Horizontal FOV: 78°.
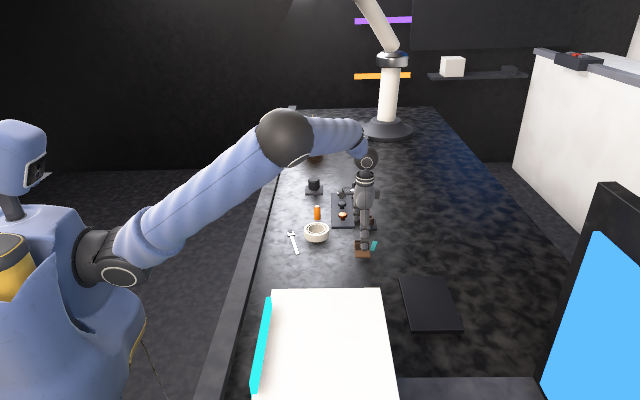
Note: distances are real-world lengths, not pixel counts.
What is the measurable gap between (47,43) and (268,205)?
3645 mm

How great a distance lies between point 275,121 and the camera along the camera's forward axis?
75.3 centimetres

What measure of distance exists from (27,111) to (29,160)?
13.799 ft

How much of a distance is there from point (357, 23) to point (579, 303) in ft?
11.473

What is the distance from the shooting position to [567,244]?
2.972m

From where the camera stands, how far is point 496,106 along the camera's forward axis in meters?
4.062

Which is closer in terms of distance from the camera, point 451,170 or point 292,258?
point 292,258

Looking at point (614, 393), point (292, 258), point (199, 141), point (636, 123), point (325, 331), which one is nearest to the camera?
point (614, 393)

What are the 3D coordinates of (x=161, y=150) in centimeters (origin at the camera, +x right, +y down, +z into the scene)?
(-175.0, -54.7, 435.6)

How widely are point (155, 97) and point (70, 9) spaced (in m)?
1.039

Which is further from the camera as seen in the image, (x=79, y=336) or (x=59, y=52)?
(x=59, y=52)

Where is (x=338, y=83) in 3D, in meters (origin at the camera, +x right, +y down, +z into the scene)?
(0.187, -1.175, 3.979)

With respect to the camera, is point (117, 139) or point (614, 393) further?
point (117, 139)

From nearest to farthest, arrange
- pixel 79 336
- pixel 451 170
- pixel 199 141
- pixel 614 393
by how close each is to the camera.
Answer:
1. pixel 614 393
2. pixel 79 336
3. pixel 451 170
4. pixel 199 141

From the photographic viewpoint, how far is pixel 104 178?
4.312 meters

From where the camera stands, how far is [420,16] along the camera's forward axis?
3.630 meters

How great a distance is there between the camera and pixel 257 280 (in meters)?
1.255

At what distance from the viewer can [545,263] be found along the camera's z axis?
1.284 m

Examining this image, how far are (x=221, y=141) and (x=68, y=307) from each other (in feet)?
11.441

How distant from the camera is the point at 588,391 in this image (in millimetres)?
665

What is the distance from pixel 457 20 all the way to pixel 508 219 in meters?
2.785

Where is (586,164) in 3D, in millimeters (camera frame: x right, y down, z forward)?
(2017, -269, 2985)

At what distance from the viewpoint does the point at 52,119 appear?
13.807ft
